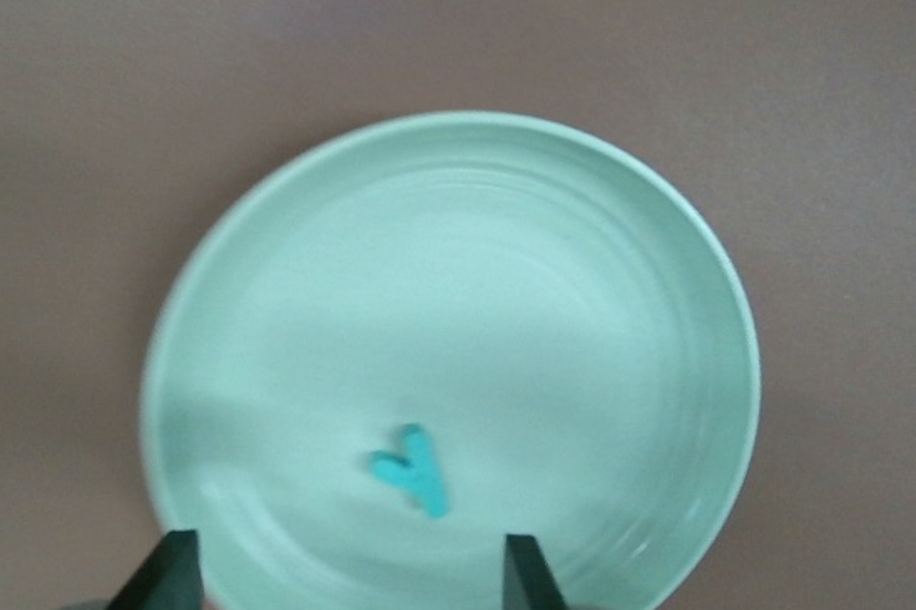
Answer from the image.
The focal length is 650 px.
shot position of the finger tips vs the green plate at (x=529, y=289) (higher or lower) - Lower.
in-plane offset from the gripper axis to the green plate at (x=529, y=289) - Right 5.6 centimeters, then up 6.5 centimeters.
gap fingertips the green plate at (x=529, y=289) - 10.6 centimeters.
